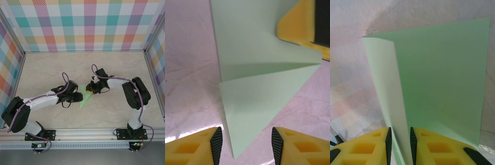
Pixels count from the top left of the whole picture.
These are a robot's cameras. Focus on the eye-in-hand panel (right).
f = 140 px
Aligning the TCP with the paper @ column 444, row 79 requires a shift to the right.
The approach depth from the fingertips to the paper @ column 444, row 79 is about 6 mm.
